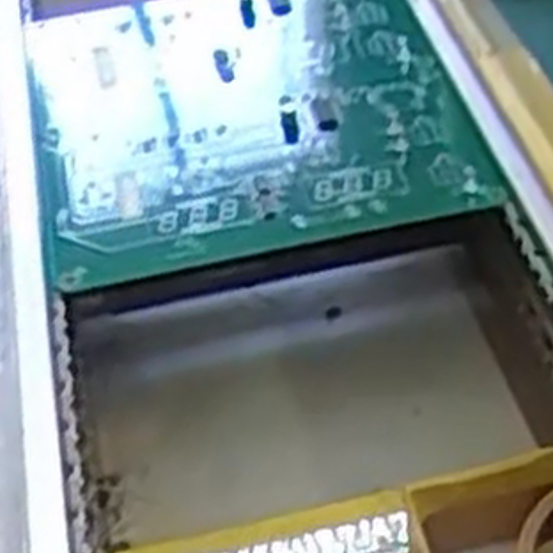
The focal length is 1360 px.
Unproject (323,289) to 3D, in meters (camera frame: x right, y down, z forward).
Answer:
(0.022, 0.006, 0.640)

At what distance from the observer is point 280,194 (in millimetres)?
523

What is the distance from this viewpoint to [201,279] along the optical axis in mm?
584

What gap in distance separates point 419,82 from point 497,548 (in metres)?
0.203

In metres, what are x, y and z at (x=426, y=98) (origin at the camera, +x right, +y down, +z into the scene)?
(0.061, -0.073, 0.556)

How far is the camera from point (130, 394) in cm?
60.8

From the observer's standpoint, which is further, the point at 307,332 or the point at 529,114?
the point at 307,332

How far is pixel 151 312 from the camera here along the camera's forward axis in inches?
24.57

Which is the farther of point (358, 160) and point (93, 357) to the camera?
point (93, 357)

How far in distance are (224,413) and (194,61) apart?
0.516 feet

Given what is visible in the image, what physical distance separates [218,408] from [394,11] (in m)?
0.190

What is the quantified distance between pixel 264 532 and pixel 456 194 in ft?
0.478

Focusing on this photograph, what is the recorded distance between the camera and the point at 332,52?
59.6 cm

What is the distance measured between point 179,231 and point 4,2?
0.697 ft

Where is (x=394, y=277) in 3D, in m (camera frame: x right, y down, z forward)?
(0.055, 0.000, 0.640)

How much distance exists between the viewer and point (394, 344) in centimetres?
59.8

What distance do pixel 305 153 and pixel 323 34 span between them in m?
0.083

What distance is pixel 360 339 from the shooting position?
61.0 centimetres

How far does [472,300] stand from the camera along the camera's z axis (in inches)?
24.40

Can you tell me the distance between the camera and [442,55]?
576 mm

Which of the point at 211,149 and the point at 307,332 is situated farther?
the point at 307,332
